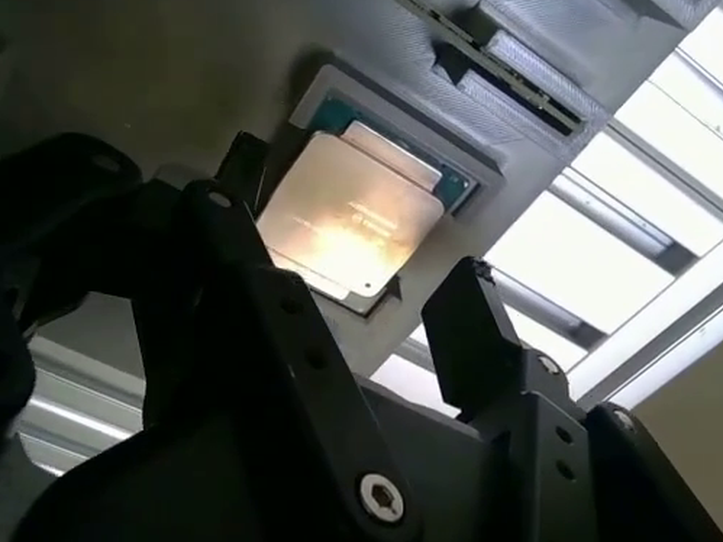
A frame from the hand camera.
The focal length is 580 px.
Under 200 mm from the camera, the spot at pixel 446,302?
Yep
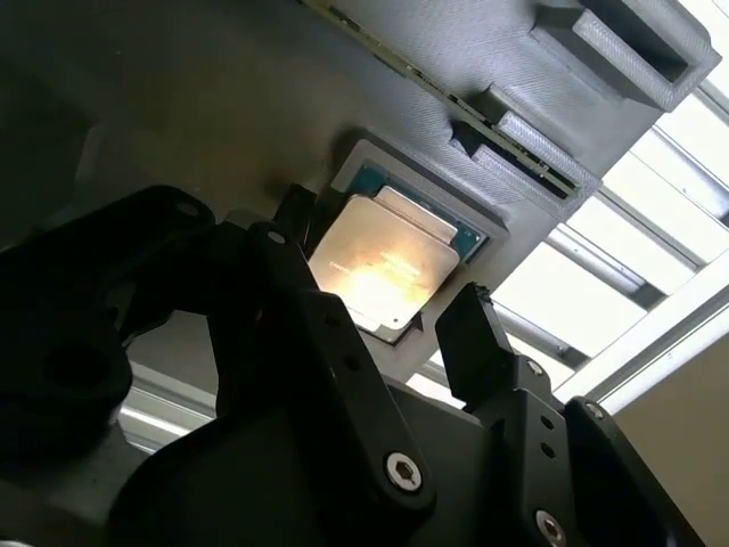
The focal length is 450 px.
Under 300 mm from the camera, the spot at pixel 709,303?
Yep
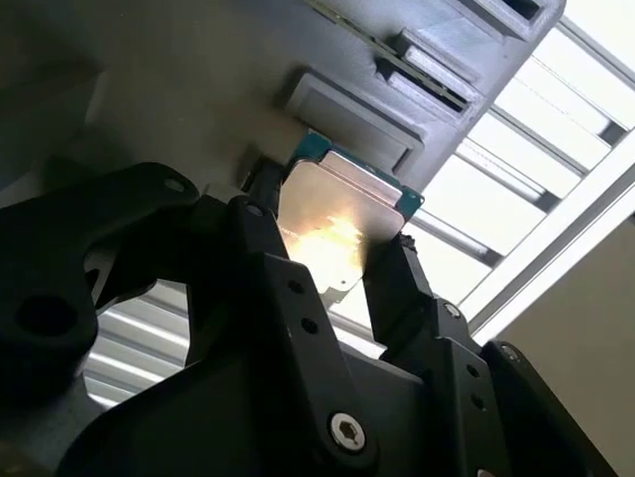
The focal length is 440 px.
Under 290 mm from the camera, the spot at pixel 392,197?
Yep
